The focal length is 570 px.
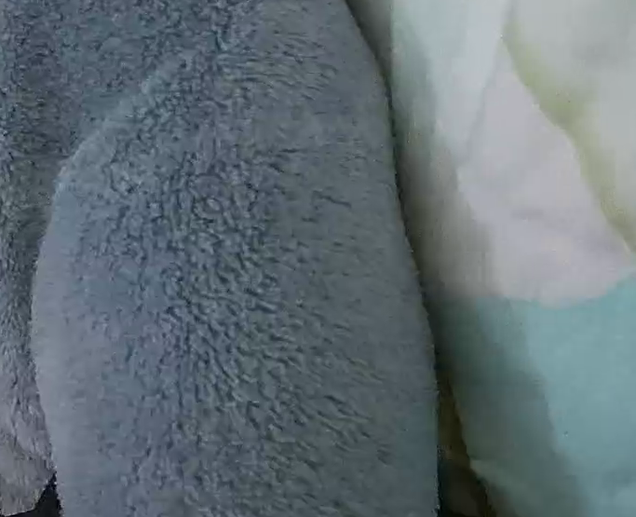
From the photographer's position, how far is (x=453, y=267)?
8.4 cm

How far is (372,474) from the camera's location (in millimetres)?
71

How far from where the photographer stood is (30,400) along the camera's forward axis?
0.300 feet

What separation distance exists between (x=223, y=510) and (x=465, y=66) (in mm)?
68

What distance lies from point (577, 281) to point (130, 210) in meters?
0.06

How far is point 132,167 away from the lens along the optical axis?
0.08m

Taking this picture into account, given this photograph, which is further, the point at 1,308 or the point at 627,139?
the point at 1,308

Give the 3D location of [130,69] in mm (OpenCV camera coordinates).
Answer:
(-29, -31, 85)

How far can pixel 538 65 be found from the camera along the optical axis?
0.07 m

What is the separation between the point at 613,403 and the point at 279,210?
4.9 cm

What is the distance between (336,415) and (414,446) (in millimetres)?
14

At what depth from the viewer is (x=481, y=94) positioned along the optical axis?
0.245 feet

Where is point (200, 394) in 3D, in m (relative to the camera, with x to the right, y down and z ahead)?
(-0.015, 0.017, 0.070)

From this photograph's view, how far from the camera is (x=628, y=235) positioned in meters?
0.06

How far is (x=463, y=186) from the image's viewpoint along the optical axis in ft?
0.26

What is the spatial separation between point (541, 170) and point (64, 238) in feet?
0.23

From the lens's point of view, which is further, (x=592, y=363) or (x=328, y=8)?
(x=328, y=8)

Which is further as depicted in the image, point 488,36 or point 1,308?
point 1,308

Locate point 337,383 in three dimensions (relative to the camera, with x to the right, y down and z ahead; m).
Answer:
(0.003, 0.016, 0.072)

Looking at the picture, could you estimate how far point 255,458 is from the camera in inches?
2.67

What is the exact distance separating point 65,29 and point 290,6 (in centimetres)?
3.8
